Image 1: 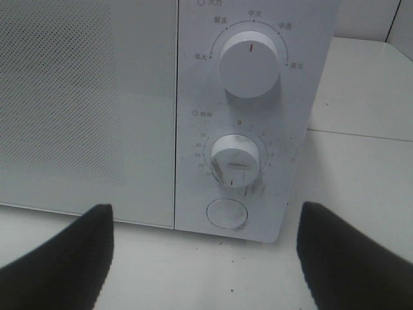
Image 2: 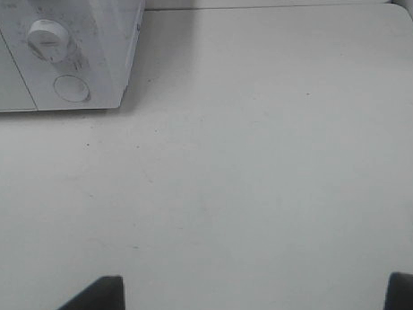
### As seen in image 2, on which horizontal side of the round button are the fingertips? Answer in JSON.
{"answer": "right"}

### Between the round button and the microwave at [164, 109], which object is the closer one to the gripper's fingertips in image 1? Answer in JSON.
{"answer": "microwave"}

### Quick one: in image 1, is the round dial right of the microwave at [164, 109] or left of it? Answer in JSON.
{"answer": "right"}

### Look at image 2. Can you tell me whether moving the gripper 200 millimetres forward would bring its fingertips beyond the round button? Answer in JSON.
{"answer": false}

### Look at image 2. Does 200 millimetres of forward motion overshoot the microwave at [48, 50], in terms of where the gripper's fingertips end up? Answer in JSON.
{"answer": false}

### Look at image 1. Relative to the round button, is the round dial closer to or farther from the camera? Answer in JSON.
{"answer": "closer"}

